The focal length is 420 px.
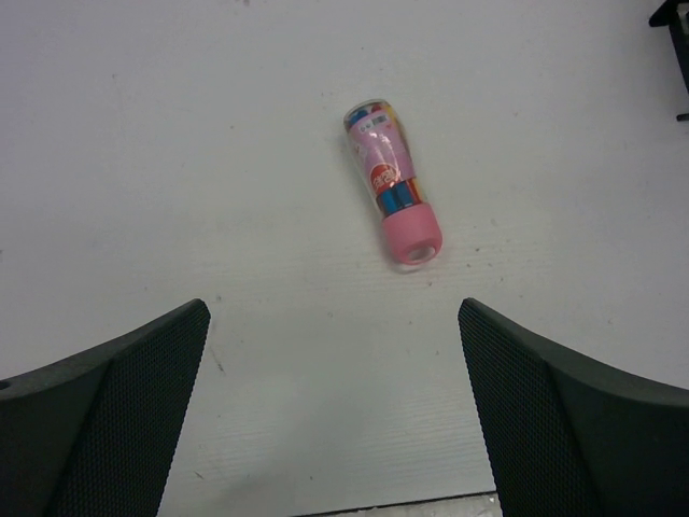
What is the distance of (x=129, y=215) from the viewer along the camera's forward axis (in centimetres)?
35.9

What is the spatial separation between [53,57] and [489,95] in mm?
409

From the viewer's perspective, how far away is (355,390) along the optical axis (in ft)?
1.087

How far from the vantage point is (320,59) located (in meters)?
0.391

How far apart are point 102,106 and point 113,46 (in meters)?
0.062

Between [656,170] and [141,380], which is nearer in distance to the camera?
[141,380]

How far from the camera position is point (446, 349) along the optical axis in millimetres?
338

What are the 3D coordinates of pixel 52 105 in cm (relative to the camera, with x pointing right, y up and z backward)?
(-27.4, 14.3, -38.0)

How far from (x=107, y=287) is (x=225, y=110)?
7.27 inches

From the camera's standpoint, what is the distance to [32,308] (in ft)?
1.123

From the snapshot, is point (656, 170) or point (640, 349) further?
point (656, 170)

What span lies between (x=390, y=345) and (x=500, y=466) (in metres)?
0.226

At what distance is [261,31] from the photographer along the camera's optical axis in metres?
0.396

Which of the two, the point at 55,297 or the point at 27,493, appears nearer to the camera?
the point at 27,493

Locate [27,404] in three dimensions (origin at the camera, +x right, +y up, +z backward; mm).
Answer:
(-53, -23, -68)

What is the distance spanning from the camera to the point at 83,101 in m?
0.381

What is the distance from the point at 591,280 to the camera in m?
0.350

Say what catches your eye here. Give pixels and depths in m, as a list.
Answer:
- marker (391, 181): 0.326 m
